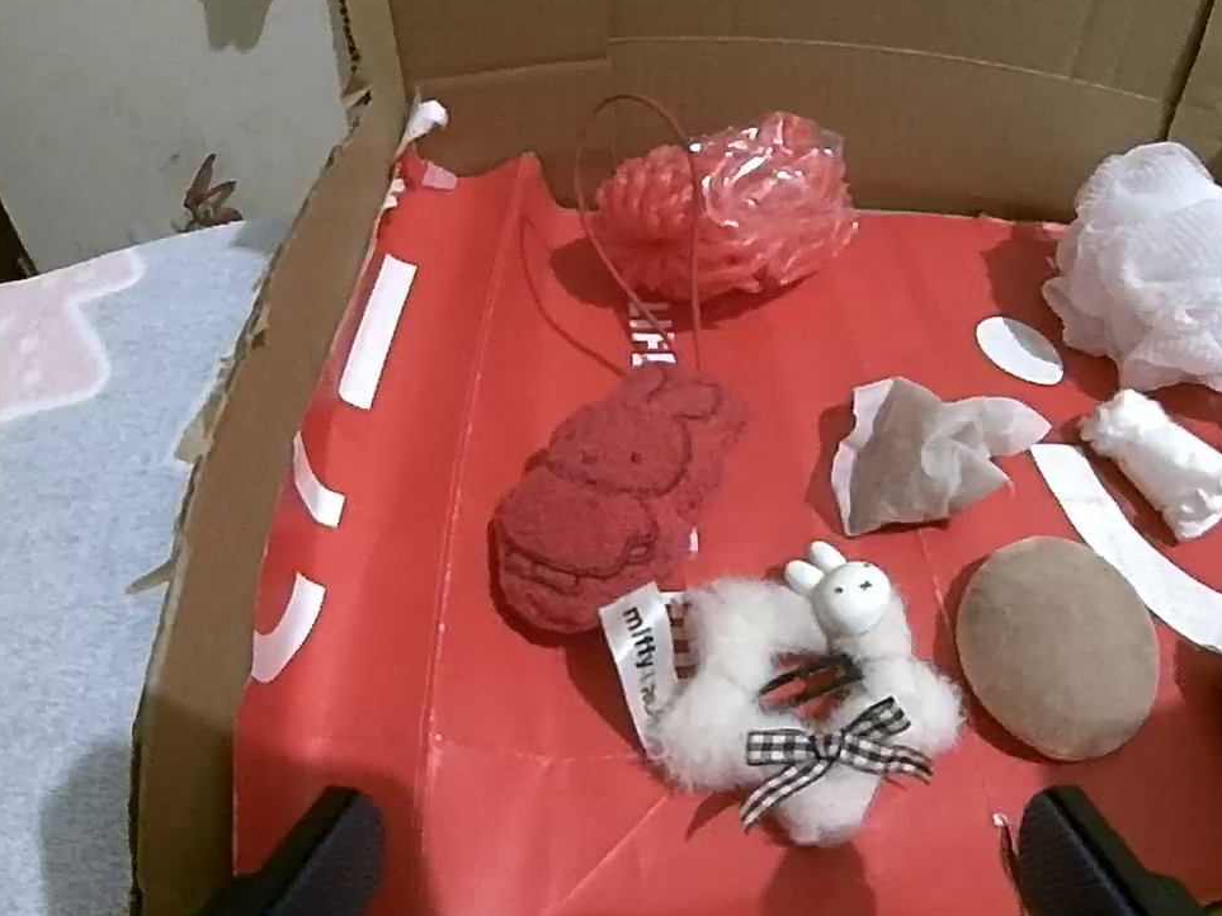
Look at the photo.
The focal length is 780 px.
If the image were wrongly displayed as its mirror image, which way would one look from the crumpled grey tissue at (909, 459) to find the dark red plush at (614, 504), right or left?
right
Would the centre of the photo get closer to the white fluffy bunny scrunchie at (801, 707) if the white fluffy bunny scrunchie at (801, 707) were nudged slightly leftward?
yes
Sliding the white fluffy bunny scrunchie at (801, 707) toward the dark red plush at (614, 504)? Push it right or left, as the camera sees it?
left
